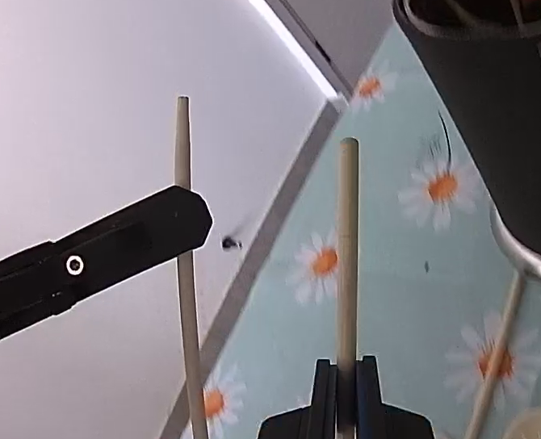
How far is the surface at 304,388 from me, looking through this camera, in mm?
307
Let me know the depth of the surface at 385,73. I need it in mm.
445
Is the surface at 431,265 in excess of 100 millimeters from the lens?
Yes
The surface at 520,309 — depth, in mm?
245
